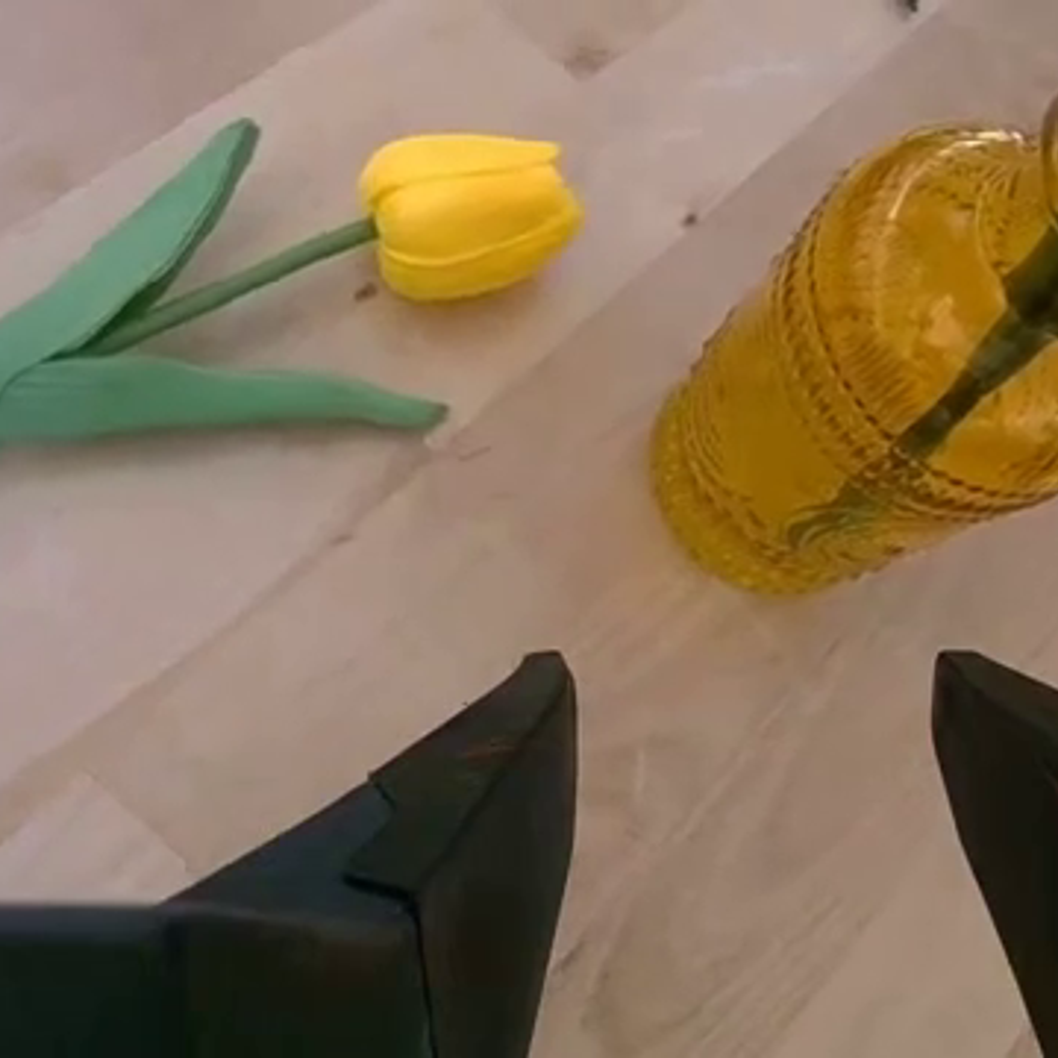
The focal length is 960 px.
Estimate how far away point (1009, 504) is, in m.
0.149
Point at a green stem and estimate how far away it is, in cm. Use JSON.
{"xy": [216, 295], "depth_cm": 19.3}
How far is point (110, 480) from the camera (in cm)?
19.0
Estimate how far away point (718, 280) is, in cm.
24.2
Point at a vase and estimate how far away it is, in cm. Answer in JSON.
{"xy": [921, 386], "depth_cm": 14.0}
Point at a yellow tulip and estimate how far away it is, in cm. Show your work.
Location: (468, 201)
Edge pixels: (379, 232), (565, 185)
Span in pixels = √((565 - 379)² + (232 - 185)²) = 192 px
Actual span ≈ 4.0 cm
Depth = focal length × actual span / span in pixels = 960 × 4.0 / 192 = 20.0 cm
